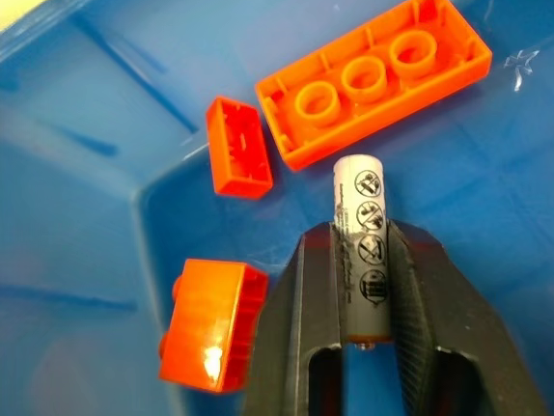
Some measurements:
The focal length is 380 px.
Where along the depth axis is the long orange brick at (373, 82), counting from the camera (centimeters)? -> 11.7 centimeters
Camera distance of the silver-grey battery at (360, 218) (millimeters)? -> 96 millimeters
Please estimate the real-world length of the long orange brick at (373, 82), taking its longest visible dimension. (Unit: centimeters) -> 6.3 centimeters
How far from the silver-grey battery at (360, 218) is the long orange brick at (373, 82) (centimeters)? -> 4.7 centimeters
